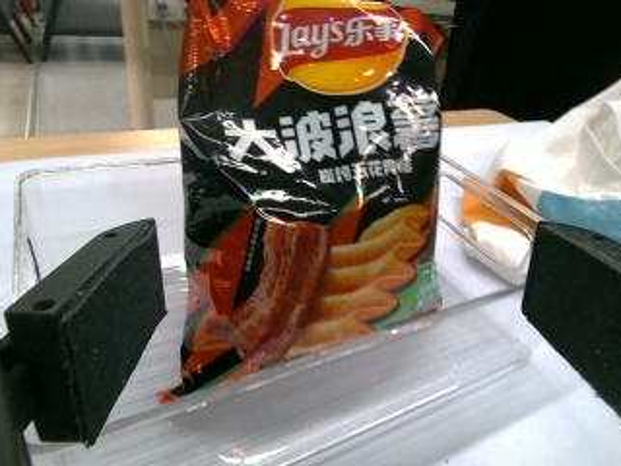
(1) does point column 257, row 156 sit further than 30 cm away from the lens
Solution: No.
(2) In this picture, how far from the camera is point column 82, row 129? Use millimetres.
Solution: Around 1952 mm.
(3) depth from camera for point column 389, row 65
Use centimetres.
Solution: Around 18.6 cm.
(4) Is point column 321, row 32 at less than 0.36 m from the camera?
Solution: Yes.
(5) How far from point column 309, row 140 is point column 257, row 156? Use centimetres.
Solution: Around 2.3 cm.
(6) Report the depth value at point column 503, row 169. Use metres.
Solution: Around 0.354 m.
